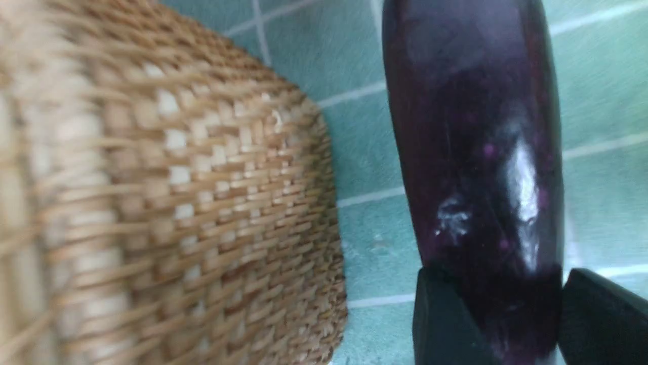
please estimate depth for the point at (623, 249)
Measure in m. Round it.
Around 0.15 meters.
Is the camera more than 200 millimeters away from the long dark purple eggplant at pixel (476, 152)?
No.
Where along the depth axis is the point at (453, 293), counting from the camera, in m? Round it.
Around 0.10 meters.
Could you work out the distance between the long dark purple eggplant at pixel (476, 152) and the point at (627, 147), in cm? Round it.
Around 9 centimeters.
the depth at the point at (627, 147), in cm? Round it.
Around 15 centimeters.
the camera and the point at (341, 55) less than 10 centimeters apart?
No.
